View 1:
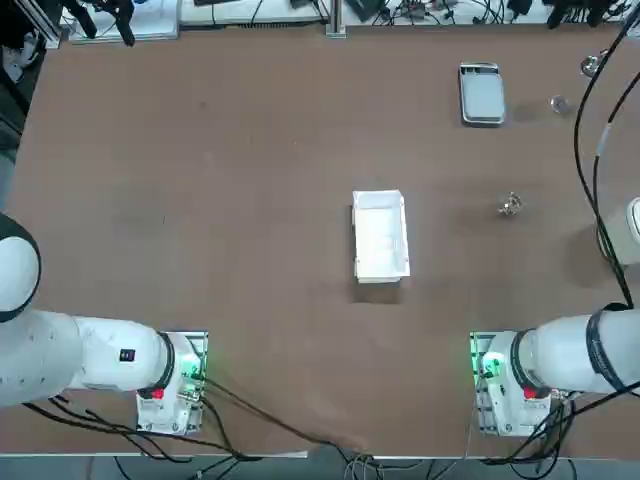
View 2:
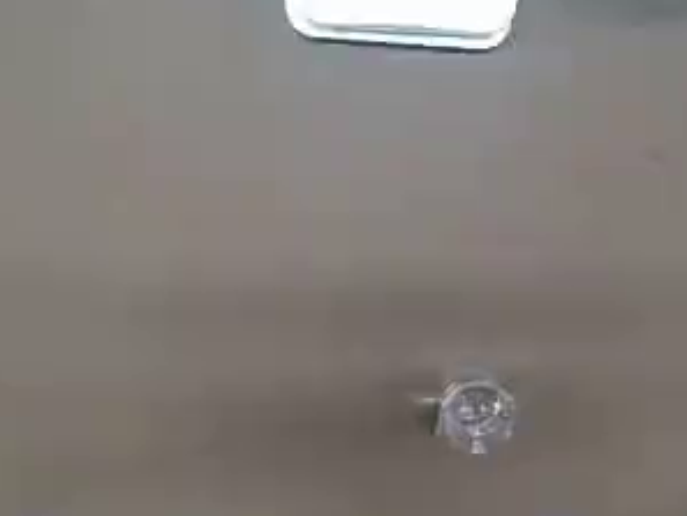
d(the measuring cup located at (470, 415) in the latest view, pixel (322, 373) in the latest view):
4.4 inches
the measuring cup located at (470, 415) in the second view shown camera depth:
25.7 inches
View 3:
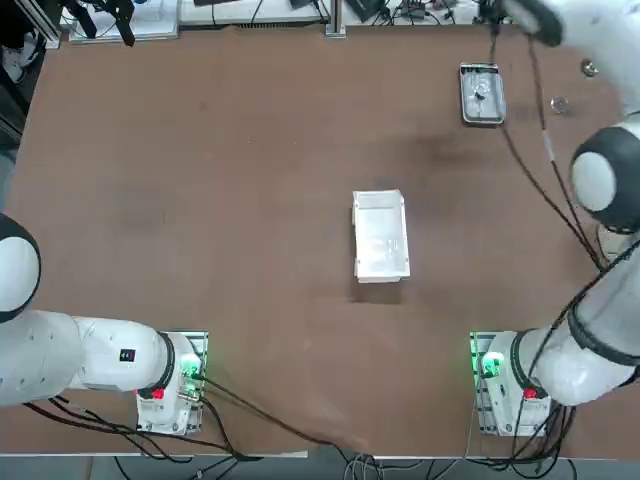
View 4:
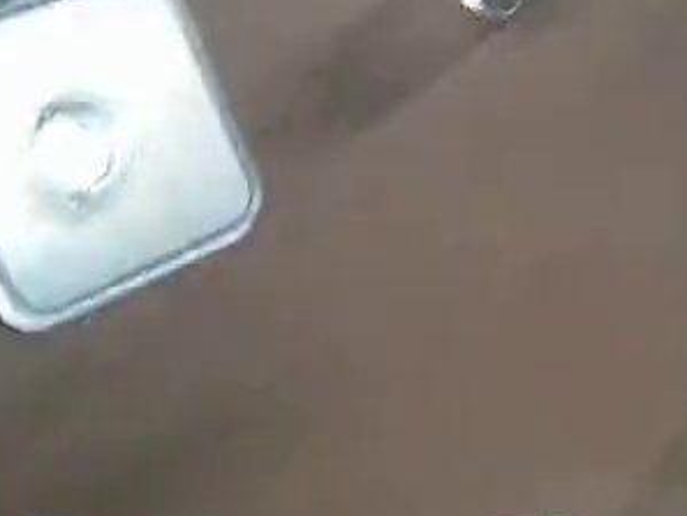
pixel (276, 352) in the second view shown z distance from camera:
25.4 inches
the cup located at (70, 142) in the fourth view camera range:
17.6 inches
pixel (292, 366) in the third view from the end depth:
25.5 inches
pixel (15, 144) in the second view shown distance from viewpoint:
24.4 inches
